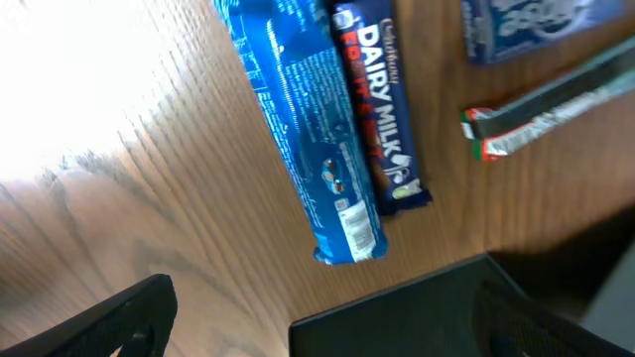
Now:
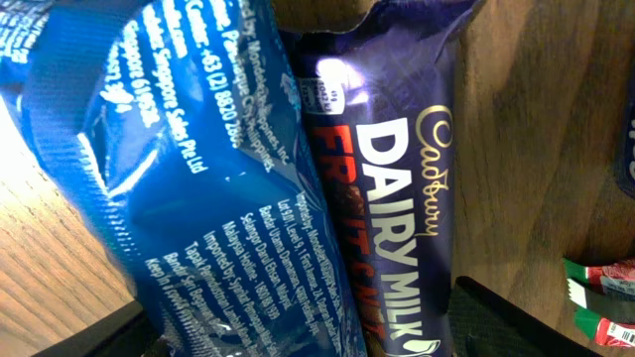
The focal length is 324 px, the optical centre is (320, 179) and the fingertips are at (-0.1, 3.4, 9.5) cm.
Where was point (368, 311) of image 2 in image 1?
[371, 139]
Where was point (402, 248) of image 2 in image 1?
[382, 90]
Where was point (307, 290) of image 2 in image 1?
[337, 94]
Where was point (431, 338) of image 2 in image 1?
[406, 153]
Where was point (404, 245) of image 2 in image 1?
[383, 88]
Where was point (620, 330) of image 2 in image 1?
[490, 145]
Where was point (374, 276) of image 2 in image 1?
[372, 111]
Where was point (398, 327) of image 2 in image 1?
[387, 145]
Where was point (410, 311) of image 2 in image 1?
[392, 132]
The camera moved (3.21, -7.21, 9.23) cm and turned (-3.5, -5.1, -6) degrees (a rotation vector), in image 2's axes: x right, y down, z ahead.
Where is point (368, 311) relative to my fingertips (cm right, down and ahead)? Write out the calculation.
Same point in image 1: (371, 139)
Lens distortion: small
Without the rotation = (371, 139) rotated by (3.5, 5.1, 6) degrees = (407, 125)
Disparity in y = 125 - 311 = -186 px
Pixels from centre = 125 - 179 = -54 px
Depth = (focal length * move down - pixels from centre * move ahead) / disparity = (324 * (-7.21) - (-54) * 9.23) / (-186) = (-2336.04 - (-498.42)) / (-186) = -1837.62 / (-186) = 9.9 cm
Right of the camera = (x - centre x) * depth / focal length = (368 - 320) * 9.9 / 324 = 1.5 cm
Down from the camera = (y - centre y) * depth / focal length = (311 - 179) * 9.9 / 324 = 4.0 cm
Offset = (right, down, depth) - fingertips = (1.5, 4.0, 9.9) - (-0.1, 3.4, 9.5) = (1.6, 0.6, 0.4) cm
Between the fingers? yes
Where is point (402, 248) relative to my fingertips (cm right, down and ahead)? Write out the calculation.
Same point in image 1: (382, 90)
Lens distortion: small
Without the rotation = (382, 90) rotated by (3.5, 5.1, 6) degrees = (424, 75)
Disparity in y = 75 - 248 = -173 px
Pixels from centre = 75 - 179 = -104 px
Depth = (focal length * move down - pixels from centre * move ahead) / disparity = (324 * (-7.21) - (-104) * 9.23) / (-173) = (-2336.04 - (-959.92)) / (-173) = -1376.12 / (-173) = 8.0 cm
Right of the camera = (x - centre x) * depth / focal length = (402 - 320) * 8.0 / 324 = 2.0 cm
Down from the camera = (y - centre y) * depth / focal length = (248 - 179) * 8.0 / 324 = 1.7 cm
Offset = (right, down, depth) - fingertips = (2.0, 1.7, 8.0) - (-0.1, 3.4, 9.5) = (2.1, -1.7, -1.5) cm
Between the fingers? no
